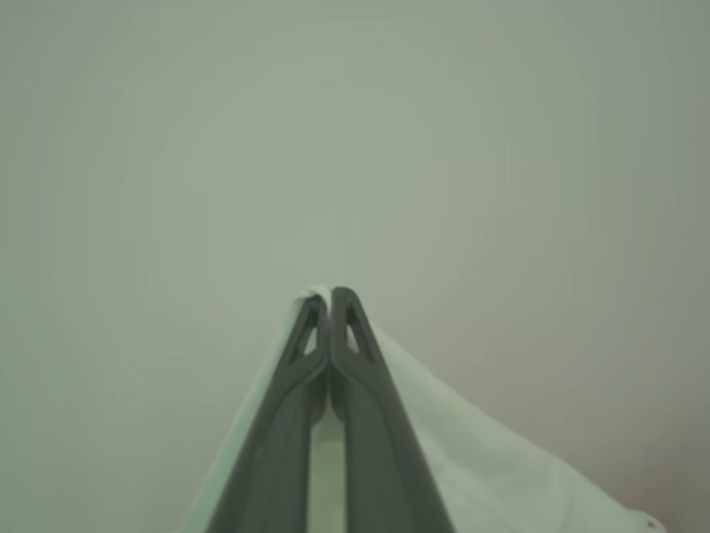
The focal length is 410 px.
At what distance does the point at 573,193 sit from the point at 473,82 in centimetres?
15.1

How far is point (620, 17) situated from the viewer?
1.339ft

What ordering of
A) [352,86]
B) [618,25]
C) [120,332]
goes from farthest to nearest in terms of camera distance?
[618,25] > [352,86] > [120,332]

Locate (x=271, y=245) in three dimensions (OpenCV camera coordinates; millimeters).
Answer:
(-71, -17, 345)

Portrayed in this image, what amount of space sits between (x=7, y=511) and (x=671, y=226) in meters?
0.619

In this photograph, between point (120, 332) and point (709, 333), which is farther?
point (709, 333)

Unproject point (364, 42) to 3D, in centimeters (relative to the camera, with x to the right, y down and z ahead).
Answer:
(0.8, -19.4, 35.1)

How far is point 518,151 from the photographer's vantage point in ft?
1.313

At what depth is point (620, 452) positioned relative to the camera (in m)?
0.416

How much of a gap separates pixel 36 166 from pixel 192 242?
0.127 m

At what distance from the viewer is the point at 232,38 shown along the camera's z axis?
32.2 centimetres

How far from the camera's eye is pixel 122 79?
0.984 ft

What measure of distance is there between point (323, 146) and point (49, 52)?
0.221 meters

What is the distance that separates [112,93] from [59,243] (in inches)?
4.85

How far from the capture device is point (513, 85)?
15.44 inches

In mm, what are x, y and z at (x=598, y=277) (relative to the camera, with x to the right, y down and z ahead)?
(252, 12, 440)

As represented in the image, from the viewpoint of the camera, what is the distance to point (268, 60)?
333 mm

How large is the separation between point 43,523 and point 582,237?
492 mm

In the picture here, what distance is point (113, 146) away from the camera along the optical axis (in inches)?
11.84

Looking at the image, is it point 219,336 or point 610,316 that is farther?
point 610,316

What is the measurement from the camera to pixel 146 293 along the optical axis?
0.310m

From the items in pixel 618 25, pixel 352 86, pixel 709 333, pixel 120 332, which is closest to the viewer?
pixel 120 332

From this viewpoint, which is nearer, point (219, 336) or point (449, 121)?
point (219, 336)
